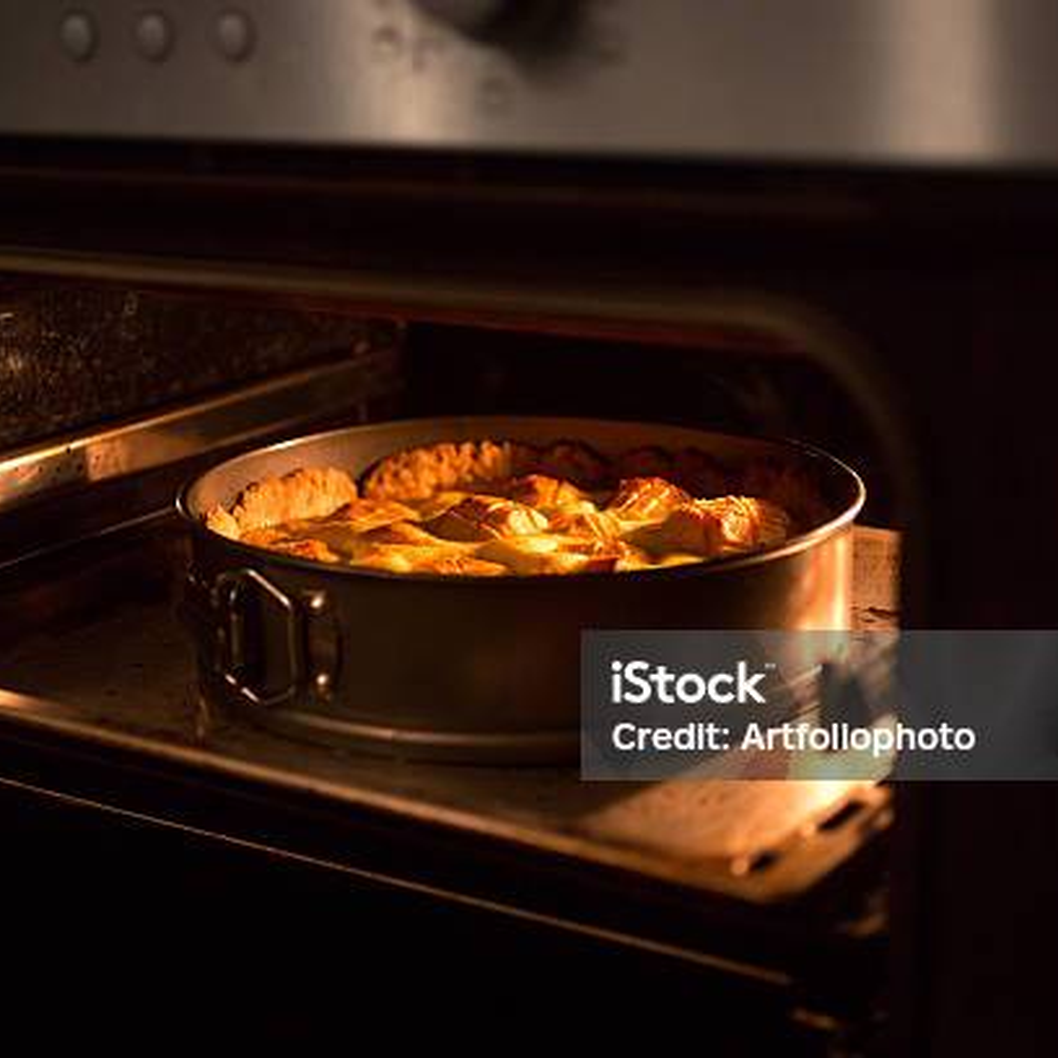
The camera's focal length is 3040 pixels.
| the golden pie crust at (519, 509) to the metal baking tray at (154, 714) dist | 0.6ft |
| the golden pie crust at (519, 509) maximum length | 0.8ft |
